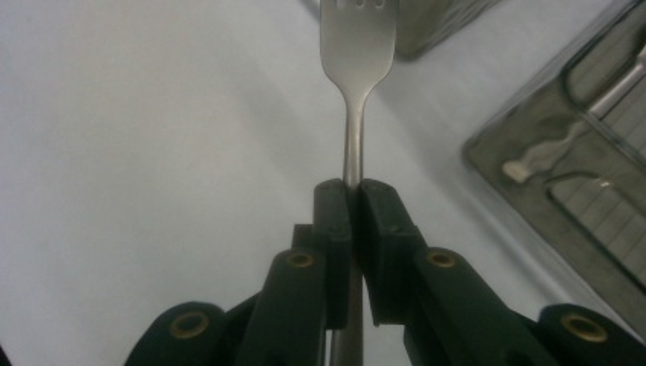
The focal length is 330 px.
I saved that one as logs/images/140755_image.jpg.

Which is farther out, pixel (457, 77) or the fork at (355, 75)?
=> pixel (457, 77)
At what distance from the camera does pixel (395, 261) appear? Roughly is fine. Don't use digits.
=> seven centimetres
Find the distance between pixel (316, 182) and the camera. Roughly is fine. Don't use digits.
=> eighteen centimetres
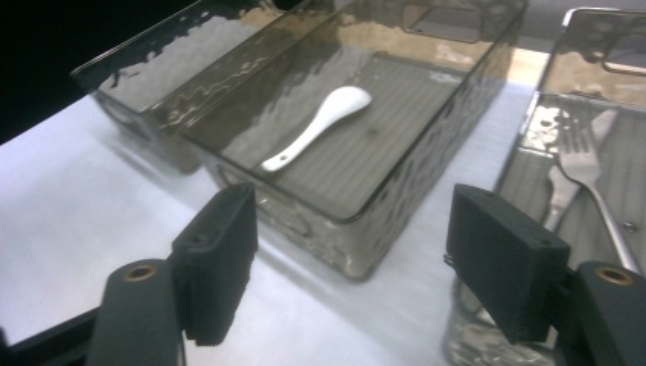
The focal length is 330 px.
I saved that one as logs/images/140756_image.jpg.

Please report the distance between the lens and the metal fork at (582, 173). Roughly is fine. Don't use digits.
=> twenty-four centimetres
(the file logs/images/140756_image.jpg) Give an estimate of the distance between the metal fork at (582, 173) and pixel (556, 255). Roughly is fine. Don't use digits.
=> twenty-three centimetres
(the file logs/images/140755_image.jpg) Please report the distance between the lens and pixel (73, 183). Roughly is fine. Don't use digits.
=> seventeen centimetres
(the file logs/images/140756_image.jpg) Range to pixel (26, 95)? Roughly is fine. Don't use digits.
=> forty-five centimetres
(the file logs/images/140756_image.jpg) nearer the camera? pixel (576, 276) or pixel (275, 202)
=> pixel (576, 276)
